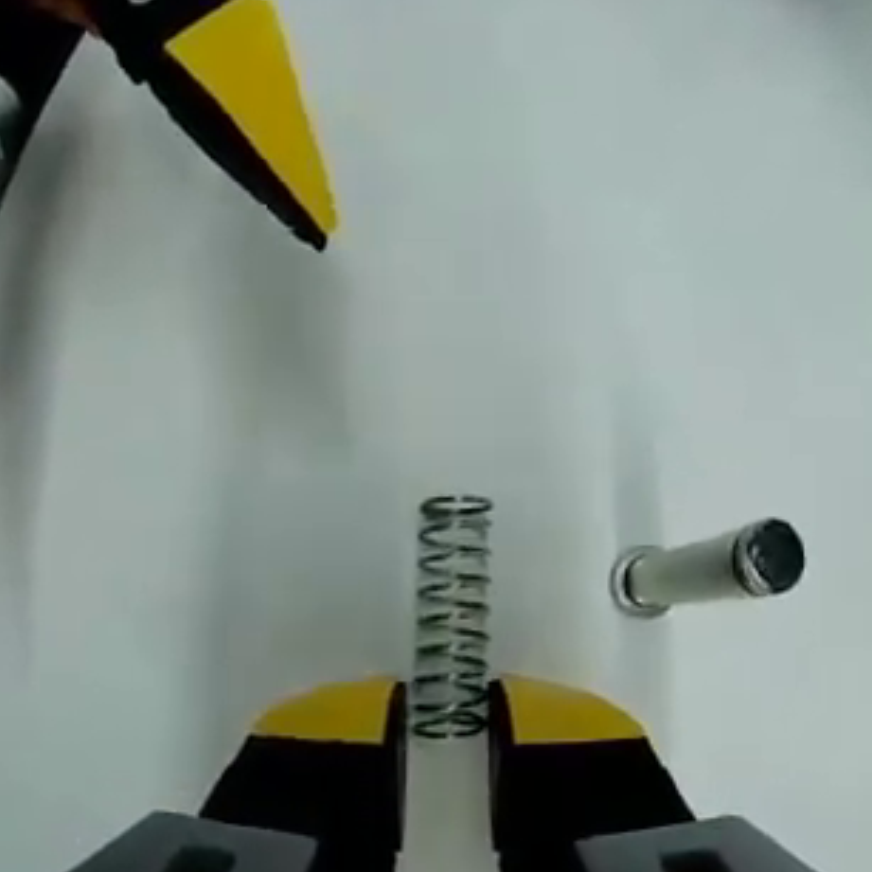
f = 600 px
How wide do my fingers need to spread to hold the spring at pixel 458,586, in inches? about 0.6 inches
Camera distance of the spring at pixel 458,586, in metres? about 0.123 metres
